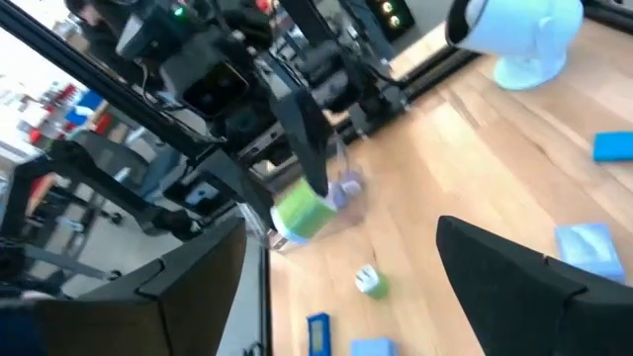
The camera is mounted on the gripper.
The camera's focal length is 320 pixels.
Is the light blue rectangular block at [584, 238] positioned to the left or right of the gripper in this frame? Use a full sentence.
To bring the tool in line with the light blue rectangular block at [584, 238], nudge it right.

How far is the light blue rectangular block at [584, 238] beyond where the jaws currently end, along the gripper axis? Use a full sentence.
Measured along the approach axis, the fingertips are short of the light blue rectangular block at [584, 238] by 20.0 cm.

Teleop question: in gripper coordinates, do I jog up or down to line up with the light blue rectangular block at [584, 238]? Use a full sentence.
In the gripper frame, the vertical direction toward the light blue rectangular block at [584, 238] is down.

